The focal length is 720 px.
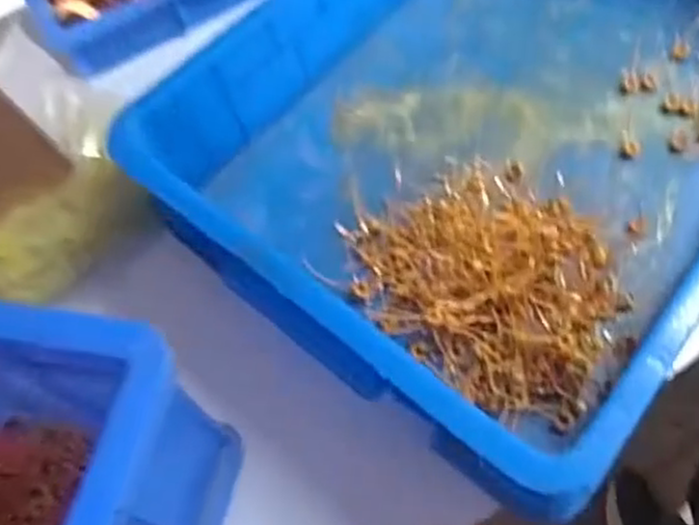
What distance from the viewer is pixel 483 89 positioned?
1.679 ft

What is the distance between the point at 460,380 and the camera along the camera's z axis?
406 mm

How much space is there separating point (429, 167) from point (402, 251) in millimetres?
66

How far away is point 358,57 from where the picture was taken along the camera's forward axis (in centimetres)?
53.8

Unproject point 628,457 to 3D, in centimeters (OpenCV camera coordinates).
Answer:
(39.9, 27.3, 101.2)

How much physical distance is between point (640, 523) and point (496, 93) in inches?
27.65

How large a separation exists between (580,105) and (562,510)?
0.268 meters

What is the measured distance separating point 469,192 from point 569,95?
11.5 centimetres

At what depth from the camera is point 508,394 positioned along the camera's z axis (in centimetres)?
39.5

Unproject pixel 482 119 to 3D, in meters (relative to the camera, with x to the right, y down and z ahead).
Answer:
(0.096, -0.102, 0.498)

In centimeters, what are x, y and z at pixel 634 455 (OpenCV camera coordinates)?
(40.8, 27.0, 101.2)

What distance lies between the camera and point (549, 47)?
0.515 m

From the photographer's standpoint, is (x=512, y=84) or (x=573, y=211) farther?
(x=512, y=84)

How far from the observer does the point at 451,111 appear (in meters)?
0.506

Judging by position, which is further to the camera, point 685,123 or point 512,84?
point 512,84

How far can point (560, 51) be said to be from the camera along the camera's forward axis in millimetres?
512

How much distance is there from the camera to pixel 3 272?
1.530 feet

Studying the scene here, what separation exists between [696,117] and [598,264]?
145 millimetres

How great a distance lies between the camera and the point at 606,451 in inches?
15.15

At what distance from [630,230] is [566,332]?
0.100 metres
